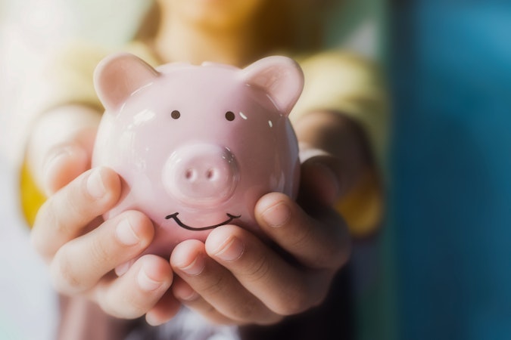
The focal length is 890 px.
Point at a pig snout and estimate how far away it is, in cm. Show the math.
Position in the image: (200, 174)
Edge pixels: (162, 175), (238, 172)
Apparent size = √((238 − 162)² + (175 − 172)²) = 76 px
Real size ≈ 3.6 cm
Distance = focal length × real size / apparent size = 890 × 3.6 / 76 = 42.2 cm
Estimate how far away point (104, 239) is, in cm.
44.6
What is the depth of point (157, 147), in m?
0.426
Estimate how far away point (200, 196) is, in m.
0.423
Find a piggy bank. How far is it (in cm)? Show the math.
Position in the image: (197, 141)
Edge pixels: (94, 149), (294, 135)
Apparent size = √((294 − 94)² + (149 − 135)²) = 200 px
Real size ≈ 9.8 cm
Distance = focal length × real size / apparent size = 890 × 9.8 / 200 = 43.6 cm
